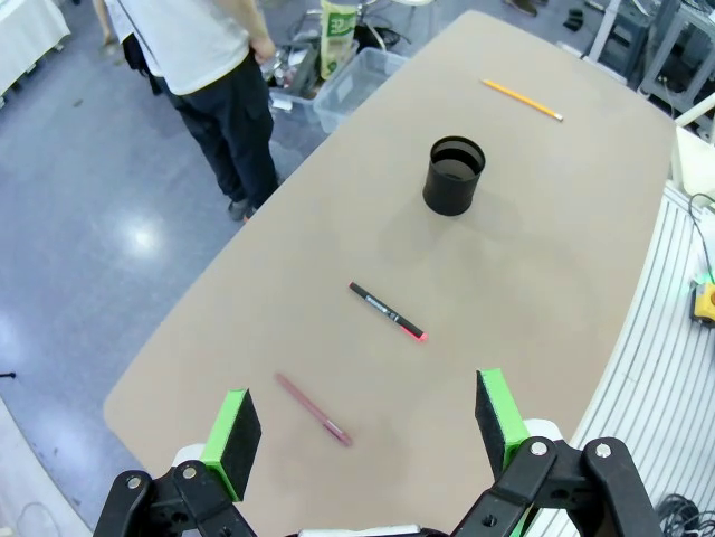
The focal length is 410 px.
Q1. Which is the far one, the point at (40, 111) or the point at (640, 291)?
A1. The point at (40, 111)

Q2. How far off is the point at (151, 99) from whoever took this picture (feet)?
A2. 7.0ft

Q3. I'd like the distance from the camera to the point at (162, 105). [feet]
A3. 6.8ft

